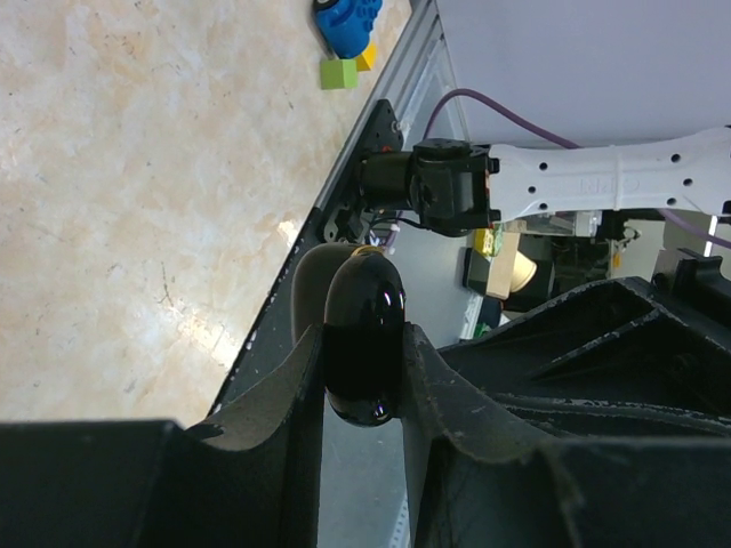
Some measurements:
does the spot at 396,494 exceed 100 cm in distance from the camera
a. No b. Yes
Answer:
a
